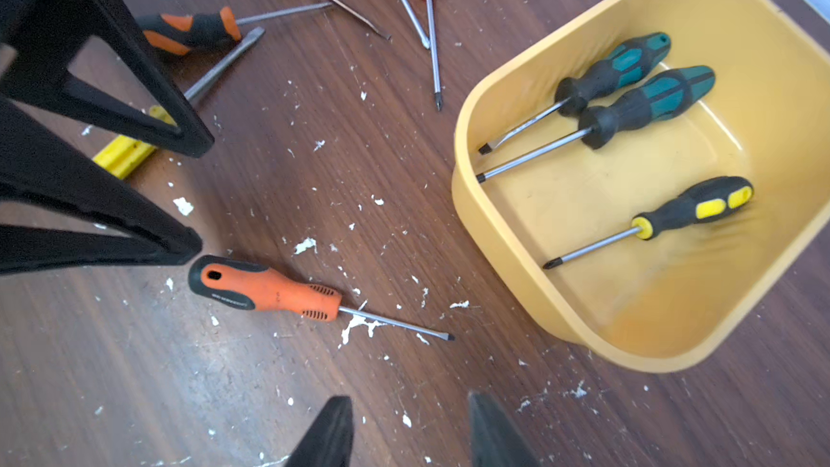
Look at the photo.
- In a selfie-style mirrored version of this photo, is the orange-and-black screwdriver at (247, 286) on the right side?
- yes
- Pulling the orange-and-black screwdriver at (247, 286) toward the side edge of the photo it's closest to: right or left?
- left
